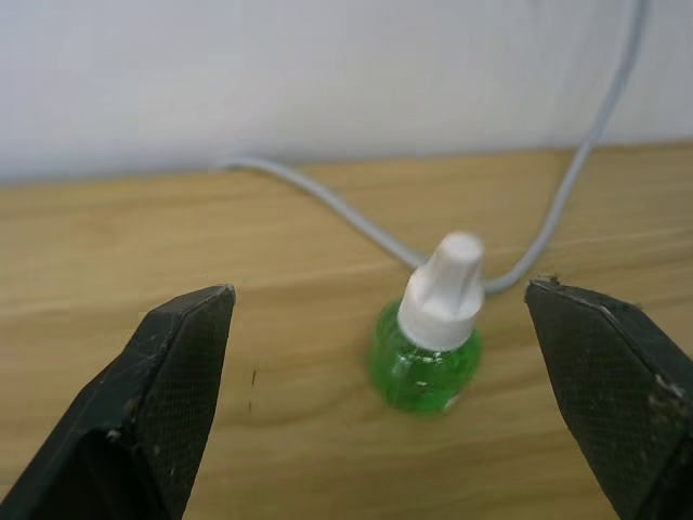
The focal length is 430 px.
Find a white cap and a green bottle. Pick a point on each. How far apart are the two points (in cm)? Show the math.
White cap: pixel (441, 303), depth ~ 13.9 cm
Green bottle: pixel (427, 343), depth ~ 15.0 cm
Offset in the image plane ~ 1.5 cm
Depth offset = 15.0 - 13.9 = 1.1 cm
Total distance = sqrt(offset in the image plane**2 + depth offset**2) = sqrt(1.5**2 + 1.1**2) = 1.9 cm
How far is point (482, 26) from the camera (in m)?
0.269
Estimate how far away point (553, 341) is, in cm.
8.9
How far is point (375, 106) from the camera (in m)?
0.295
